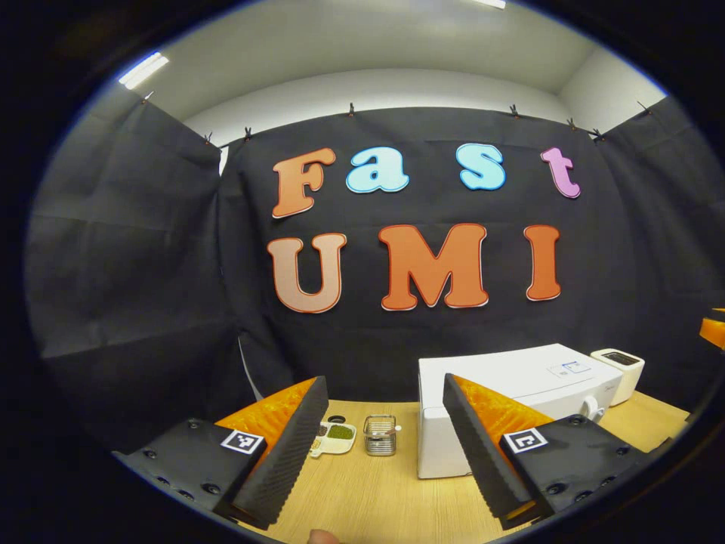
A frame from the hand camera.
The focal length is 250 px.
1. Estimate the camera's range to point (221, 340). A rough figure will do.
approximately 32 inches
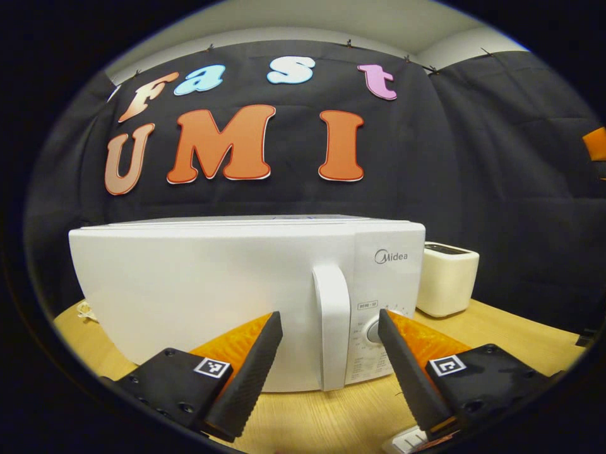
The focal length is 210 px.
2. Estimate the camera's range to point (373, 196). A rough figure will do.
approximately 29 inches
